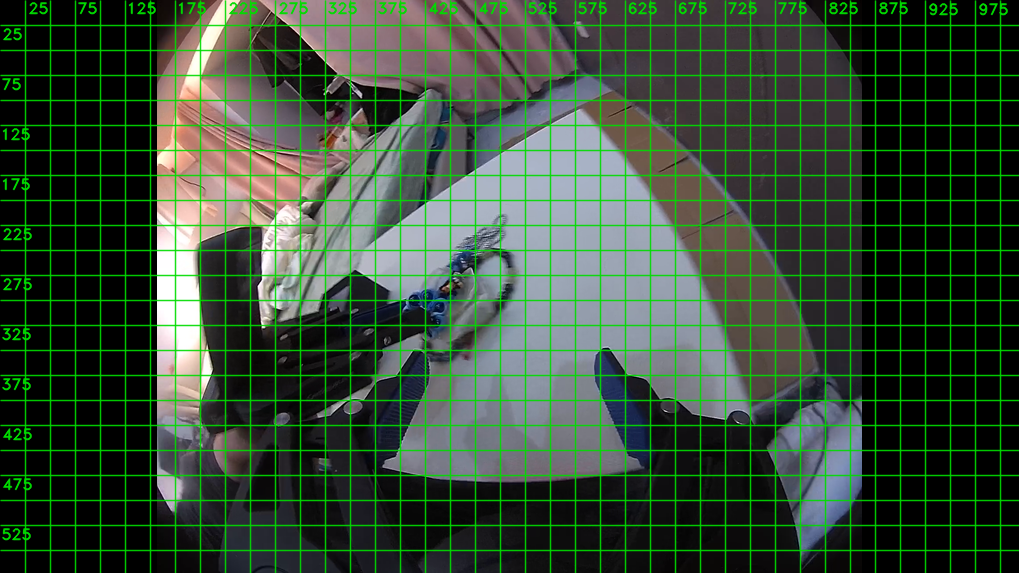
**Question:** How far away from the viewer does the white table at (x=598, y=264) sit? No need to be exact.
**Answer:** 19 centimeters

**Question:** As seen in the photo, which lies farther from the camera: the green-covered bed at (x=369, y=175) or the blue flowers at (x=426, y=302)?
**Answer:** the green-covered bed

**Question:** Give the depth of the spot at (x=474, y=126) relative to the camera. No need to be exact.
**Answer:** 157 centimeters

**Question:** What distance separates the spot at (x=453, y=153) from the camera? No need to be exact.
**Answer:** 109 centimeters

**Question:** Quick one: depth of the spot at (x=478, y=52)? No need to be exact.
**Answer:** 109 centimeters

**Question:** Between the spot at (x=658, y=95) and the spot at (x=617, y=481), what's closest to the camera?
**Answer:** the spot at (x=617, y=481)

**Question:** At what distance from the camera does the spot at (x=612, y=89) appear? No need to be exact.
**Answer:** 104 centimeters

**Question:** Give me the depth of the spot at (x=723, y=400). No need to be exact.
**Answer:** 10 centimeters

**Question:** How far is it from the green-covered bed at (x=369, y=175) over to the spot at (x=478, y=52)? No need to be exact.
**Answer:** 102 centimeters

